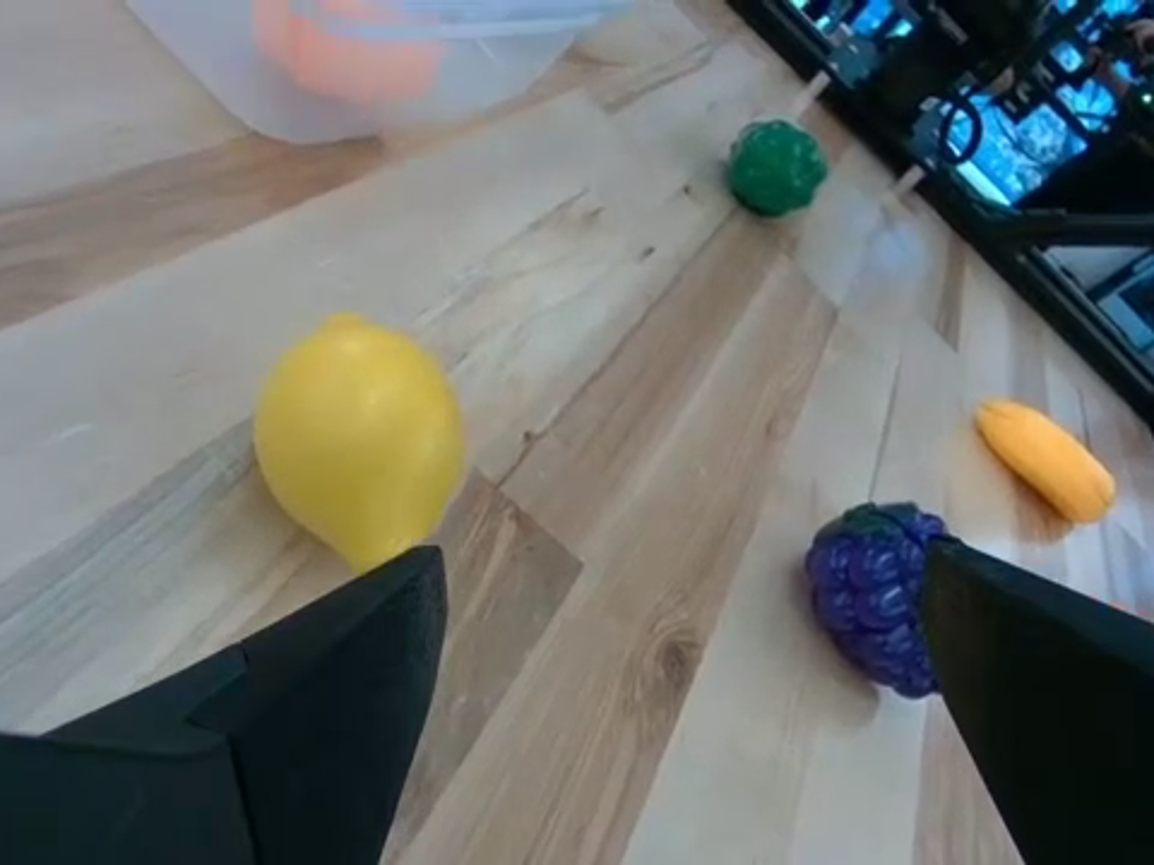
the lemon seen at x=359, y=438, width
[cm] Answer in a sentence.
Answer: The true width of the lemon seen at x=359, y=438 is 4.6 centimeters.
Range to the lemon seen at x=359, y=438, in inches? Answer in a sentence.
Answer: Measured from the camera, the lemon seen at x=359, y=438 is 6.0 inches away.
